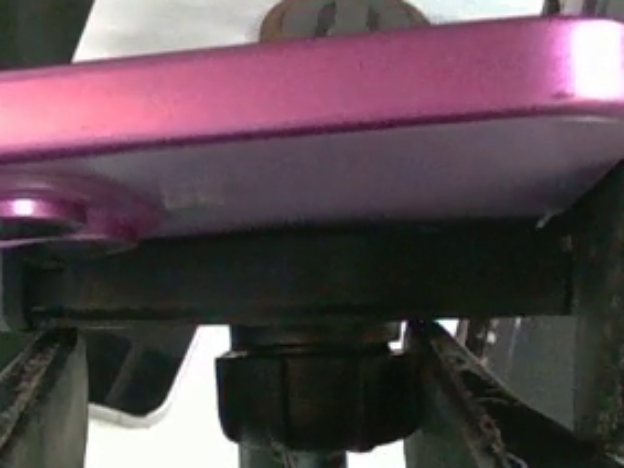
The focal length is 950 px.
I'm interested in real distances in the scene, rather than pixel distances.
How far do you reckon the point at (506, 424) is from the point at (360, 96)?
44 mm
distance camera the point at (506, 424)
100 mm
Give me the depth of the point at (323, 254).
112 mm
